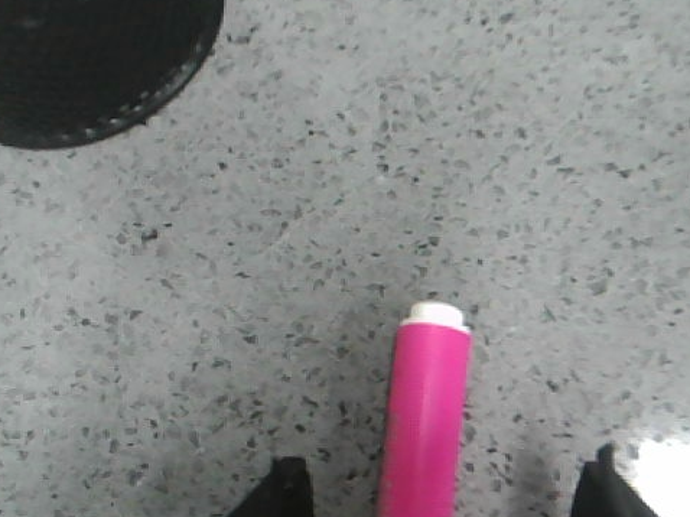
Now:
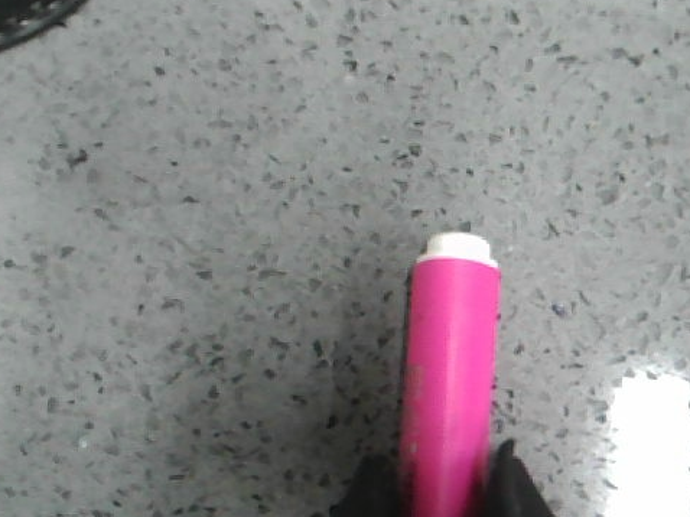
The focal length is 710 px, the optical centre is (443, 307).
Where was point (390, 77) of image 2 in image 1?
[415, 178]
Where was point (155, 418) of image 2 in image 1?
[200, 462]
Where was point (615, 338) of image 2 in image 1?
[601, 413]
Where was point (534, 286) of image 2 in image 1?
[532, 363]
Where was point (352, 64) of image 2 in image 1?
[384, 166]
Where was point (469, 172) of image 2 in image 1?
[480, 262]
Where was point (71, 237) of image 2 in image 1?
[140, 302]
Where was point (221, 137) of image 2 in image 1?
[271, 223]
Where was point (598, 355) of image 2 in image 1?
[586, 427]
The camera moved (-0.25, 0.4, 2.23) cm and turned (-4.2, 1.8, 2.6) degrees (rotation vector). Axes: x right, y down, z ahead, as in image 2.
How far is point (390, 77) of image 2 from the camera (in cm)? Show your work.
Same point in image 1: (415, 178)
Lens distortion: small
With the camera's turn undone = (415, 178) rotated by (4.2, -1.8, -2.6) degrees = (385, 125)
Disparity in y = 125 − 77 = 48 px
Pixels from centre = 125 − 307 = -182 px
Depth = (focal length × move down − pixels from centre × move ahead) / disparity = (710 × 0.4 − (-182) × 2.23) / 48 = (284 − (-405.86)) / 48 = 689.86 / 48 = 14.4 cm
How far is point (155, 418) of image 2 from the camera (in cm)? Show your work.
Same point in image 1: (200, 462)
Lens distortion: small
With the camera's turn undone = (200, 462) rotated by (4.2, -1.8, -2.6) degrees = (184, 421)
Disparity in x = 184 − 155 = 29 px
Pixels from centre = 184 − 443 = -259 px
Depth = (focal length × move right − pixels from centre × move ahead) / disparity = (710 × (-0.25) − (-259) × 2.23) / 29 = (-177.5 − (-577.57)) / 29 = 400.07 / 29 = 13.8 cm
